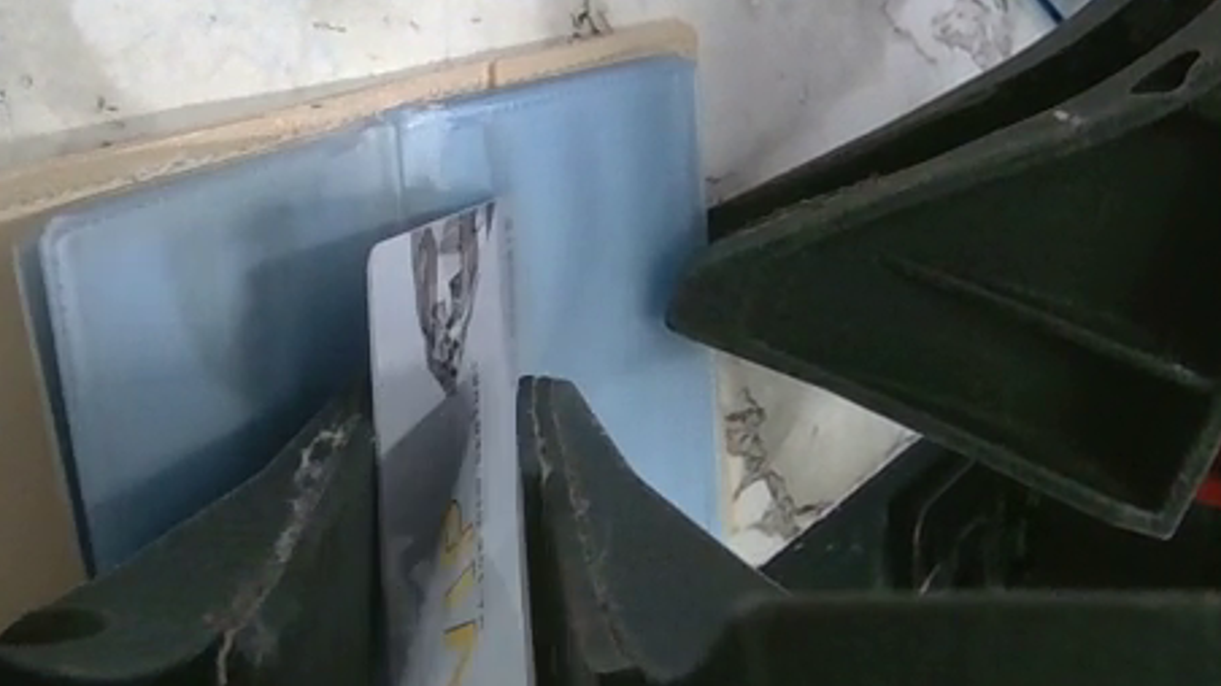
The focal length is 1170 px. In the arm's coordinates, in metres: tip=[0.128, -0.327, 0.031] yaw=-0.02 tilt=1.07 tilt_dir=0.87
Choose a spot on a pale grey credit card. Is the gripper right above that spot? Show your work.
Pale grey credit card: at (438, 298)
Going straight down, the gripper lands at: (444, 398)
Offset right in the picture ≈ -0.001 m
Offset up in the picture ≈ 0.013 m
Picture right, in the arm's axes = (cos(yaw), sin(yaw)) = (cos(-0.02), sin(-0.02)) = (1.000, -0.020)
Picture up, in the arm's axes = (-sin(yaw), cos(yaw)) = (0.020, 1.000)
Move = offset right × picture right + offset up × picture up = -0.001 × (1.000, -0.020) + 0.013 × (0.020, 1.000) = (-0.001, 0.013) m
Target = tip + move = (0.128, -0.327) + (-0.001, 0.013) = (0.127, -0.314) m
Distance to move = √((-0.001)² + 0.013²) = 0.013 m
Lined up (within 0.02 m)? 0.013 < 0.02, so yes
